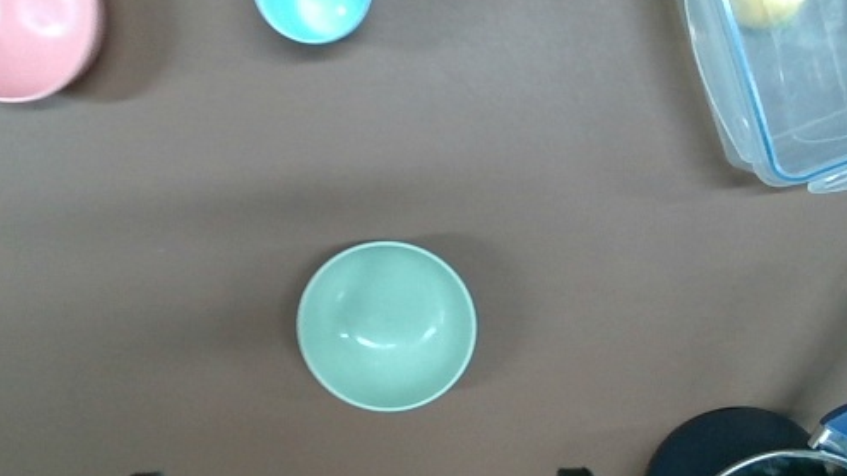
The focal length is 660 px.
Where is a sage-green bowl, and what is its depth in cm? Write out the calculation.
Pixel: (387, 326)
Opposite edges: (296, 327), (476, 327)
Span in the image = 476 − 296 = 180 px
Real span ≈ 14.2 cm
Depth = focal length × real span ÷ span in the image = 660 × 14.2 ÷ 180 = 52.1 cm
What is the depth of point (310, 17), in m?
0.507
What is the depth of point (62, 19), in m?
0.507
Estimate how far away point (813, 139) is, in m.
0.479
